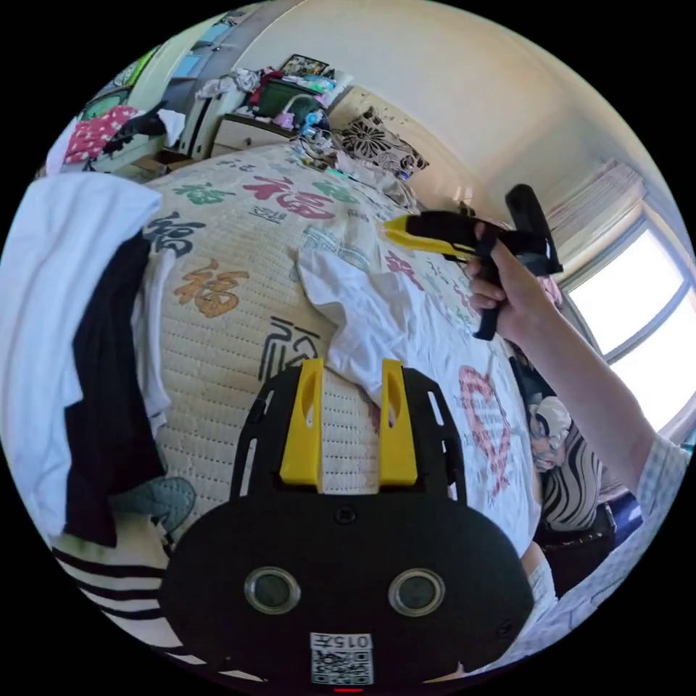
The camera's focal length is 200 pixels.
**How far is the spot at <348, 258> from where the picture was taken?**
Approximately 27.6 centimeters

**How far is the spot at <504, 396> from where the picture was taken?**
Approximately 41.6 centimeters

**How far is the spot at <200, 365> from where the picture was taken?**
Approximately 11.6 centimeters

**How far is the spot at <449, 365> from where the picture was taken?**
Approximately 30.5 centimeters

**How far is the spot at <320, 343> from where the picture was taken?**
Approximately 18.0 centimeters

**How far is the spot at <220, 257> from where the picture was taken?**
Approximately 15.9 centimeters

